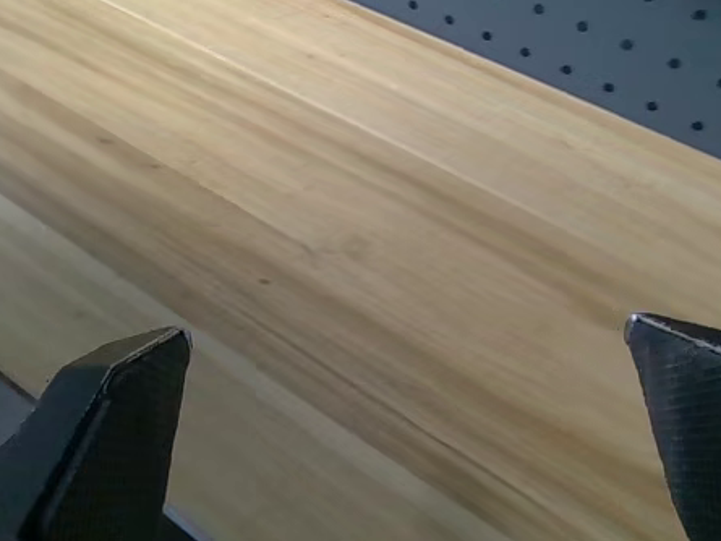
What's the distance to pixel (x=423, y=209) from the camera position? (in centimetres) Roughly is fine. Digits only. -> 28
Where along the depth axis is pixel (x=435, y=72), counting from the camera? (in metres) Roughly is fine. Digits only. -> 0.36
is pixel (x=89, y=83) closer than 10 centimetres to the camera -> no
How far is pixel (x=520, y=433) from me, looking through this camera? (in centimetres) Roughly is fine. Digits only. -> 20
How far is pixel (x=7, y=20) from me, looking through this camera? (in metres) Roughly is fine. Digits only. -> 0.37
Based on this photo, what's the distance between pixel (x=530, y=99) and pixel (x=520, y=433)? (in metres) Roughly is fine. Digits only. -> 0.21
